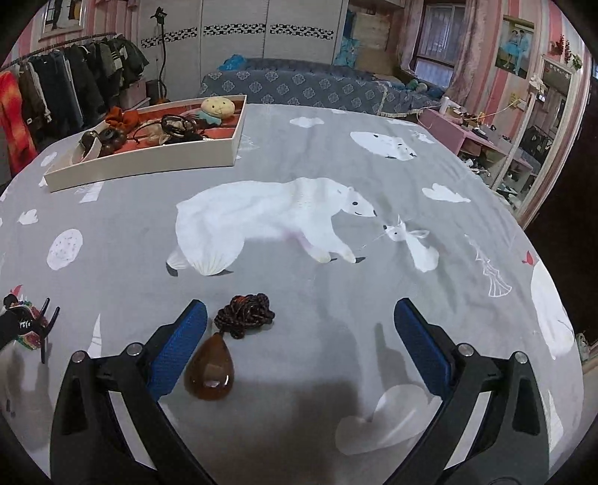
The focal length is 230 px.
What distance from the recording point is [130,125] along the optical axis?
12.65 inches

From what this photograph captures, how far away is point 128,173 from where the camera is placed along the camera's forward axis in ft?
0.746

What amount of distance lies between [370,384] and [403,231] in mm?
139

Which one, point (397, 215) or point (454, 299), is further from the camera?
point (397, 215)

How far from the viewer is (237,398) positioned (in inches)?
3.85

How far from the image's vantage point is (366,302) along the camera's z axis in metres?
0.146

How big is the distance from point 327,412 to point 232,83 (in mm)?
1630

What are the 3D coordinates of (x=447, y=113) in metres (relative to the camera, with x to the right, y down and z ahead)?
(1.218, -1.021, 1.400)

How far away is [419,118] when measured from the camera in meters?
1.535

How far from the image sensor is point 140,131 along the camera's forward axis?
1.098ft

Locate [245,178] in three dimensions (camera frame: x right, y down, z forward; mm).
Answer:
(-56, -63, 236)

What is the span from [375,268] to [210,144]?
210 mm

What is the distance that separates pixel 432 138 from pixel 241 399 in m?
0.544

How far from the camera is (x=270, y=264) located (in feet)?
0.533

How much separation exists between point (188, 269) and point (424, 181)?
0.291 metres

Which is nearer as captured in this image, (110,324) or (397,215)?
(110,324)

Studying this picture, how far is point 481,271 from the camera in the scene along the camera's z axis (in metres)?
0.169

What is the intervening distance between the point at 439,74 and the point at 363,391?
11.590ft

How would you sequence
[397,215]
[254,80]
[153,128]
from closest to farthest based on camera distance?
[397,215]
[153,128]
[254,80]

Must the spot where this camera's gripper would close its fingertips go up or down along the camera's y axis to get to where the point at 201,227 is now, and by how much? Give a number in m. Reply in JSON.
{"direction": "up", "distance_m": 0.045}

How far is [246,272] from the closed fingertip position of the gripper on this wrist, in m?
0.047

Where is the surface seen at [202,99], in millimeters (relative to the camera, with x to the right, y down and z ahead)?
(-196, -280, 379)

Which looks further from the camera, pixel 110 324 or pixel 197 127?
pixel 197 127

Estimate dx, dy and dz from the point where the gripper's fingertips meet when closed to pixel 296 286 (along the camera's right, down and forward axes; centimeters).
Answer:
(-0.3, -0.4, 2.2)

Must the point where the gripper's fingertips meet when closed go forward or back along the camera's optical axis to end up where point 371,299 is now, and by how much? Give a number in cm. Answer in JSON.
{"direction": "forward", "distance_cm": 1.9}

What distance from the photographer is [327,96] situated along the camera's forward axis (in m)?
1.391

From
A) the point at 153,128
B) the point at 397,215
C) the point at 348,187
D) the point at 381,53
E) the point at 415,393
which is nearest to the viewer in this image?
the point at 415,393
